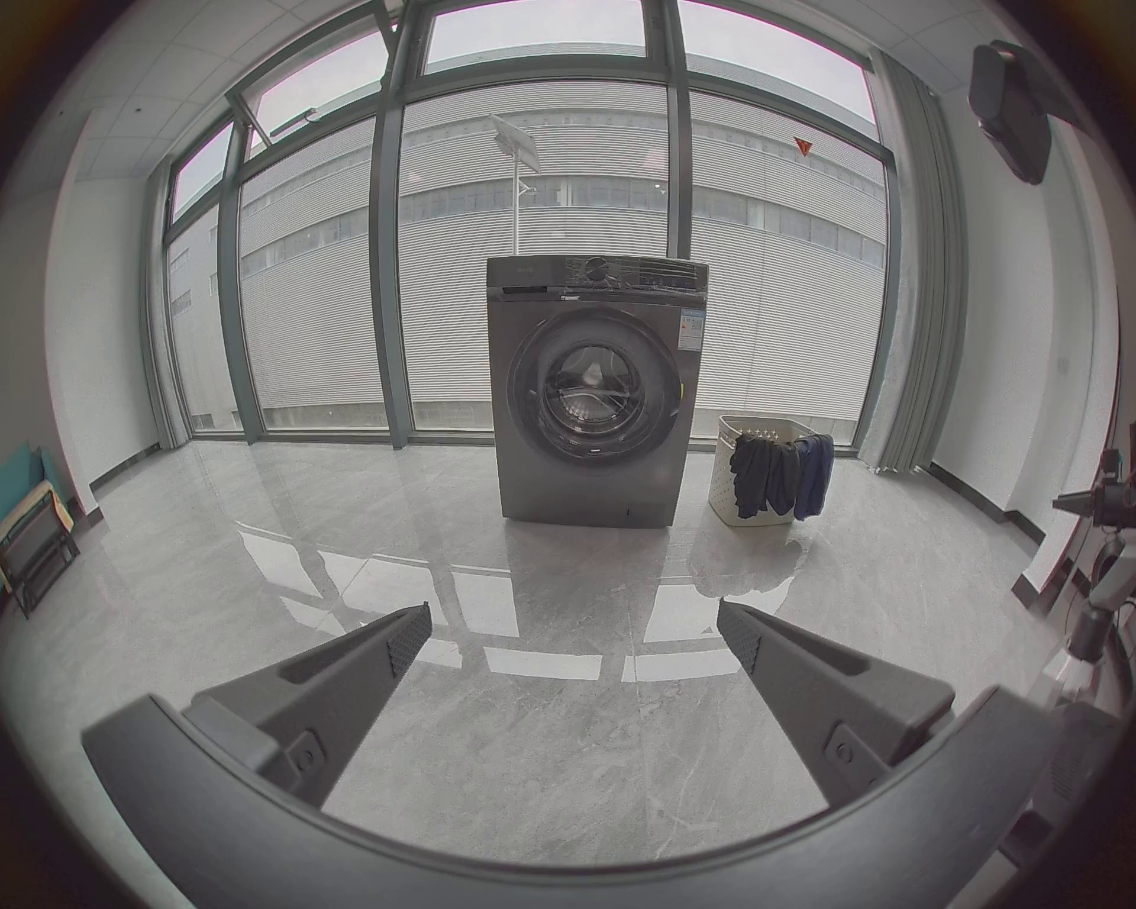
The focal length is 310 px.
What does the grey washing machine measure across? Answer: 0.575 metres
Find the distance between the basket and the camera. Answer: 1.103 metres
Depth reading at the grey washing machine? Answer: 0.780 metres
